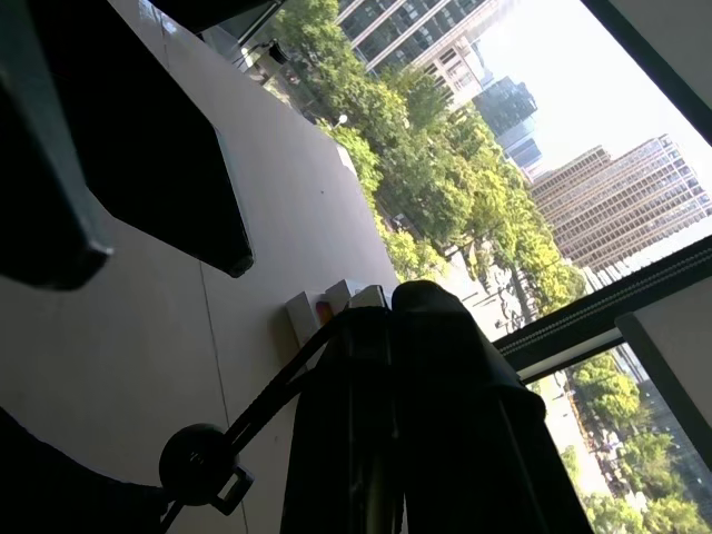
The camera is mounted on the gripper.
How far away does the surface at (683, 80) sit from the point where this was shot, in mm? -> 706 mm
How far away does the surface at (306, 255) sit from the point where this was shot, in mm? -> 519 mm
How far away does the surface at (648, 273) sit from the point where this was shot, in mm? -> 663 mm
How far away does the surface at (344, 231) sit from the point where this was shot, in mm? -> 667 mm
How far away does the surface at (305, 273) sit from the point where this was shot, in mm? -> 494 mm
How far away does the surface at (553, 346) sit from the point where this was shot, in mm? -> 730 mm
